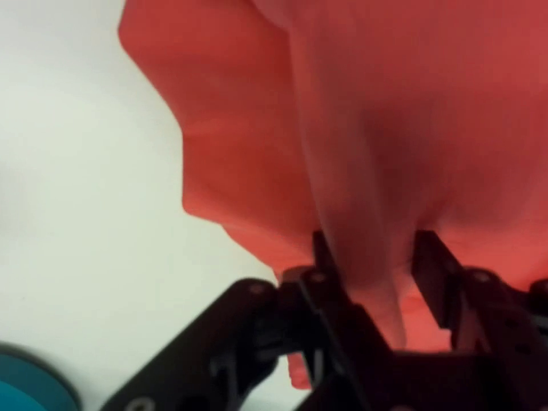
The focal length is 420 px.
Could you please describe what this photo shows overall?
A close-up, slightly blurry view shows a piece of red, fabric-like material lying in folds on a pale surface. The black jaws of a gripper reach in from the bottom edge. Part of a rounded teal object is visible in the lower left corner.
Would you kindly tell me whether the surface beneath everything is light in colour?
Yes, it's pale.
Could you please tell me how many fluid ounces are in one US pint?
There are 16 US fluid ounces in one US pint.
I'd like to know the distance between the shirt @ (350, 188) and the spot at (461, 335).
About 6.3 cm
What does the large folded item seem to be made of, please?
Thin fabric, it seems.
